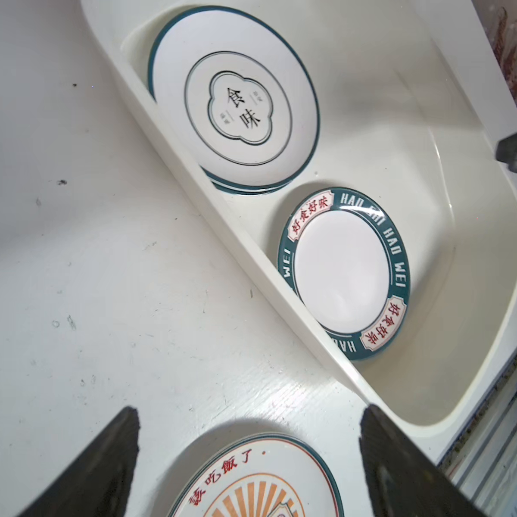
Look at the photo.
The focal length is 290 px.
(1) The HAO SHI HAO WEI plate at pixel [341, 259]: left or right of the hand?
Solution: Right
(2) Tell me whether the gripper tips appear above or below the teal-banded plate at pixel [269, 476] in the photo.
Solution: Above
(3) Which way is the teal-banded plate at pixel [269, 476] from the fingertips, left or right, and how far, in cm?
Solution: 2.1 cm right
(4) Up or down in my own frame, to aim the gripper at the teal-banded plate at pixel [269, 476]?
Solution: Down
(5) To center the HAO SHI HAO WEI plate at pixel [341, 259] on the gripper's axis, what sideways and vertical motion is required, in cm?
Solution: 11.3 cm right and 7.3 cm down
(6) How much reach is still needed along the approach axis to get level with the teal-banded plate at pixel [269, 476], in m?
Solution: 0.093 m
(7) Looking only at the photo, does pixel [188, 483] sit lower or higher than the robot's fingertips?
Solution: Lower
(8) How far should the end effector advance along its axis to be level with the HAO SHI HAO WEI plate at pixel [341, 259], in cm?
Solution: 24.0 cm
